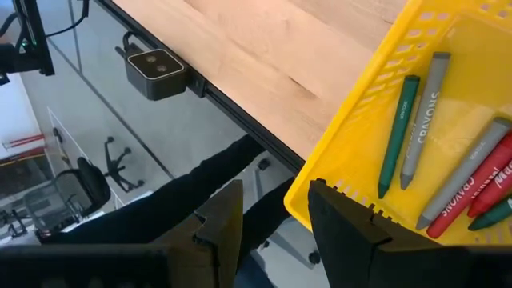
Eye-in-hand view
[request] Wrist camera view: which way, up or down, to aim the gripper at the grey crayon at (497, 129)? Reply in plain English.
[reply] In the picture, up.
[request] What's the planar correction from the current tool axis to the red crayon at (498, 158)? Measure in millimeters. Reply in plain English.
[reply] Shift it 117 millimeters right and 3 millimeters up.
[request] Which side would I find the grey crayon at (497, 129) on relative to my fingers, left or right? Reply in plain English.
[reply] Right, that's it.
